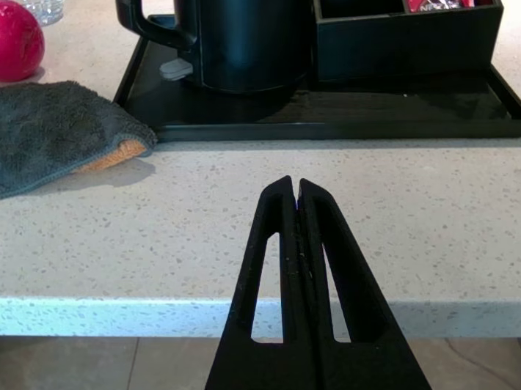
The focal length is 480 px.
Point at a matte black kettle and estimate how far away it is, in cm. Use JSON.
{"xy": [239, 35], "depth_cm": 42.6}
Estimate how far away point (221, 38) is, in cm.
42.8
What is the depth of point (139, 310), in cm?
30.3
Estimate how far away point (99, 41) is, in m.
0.57
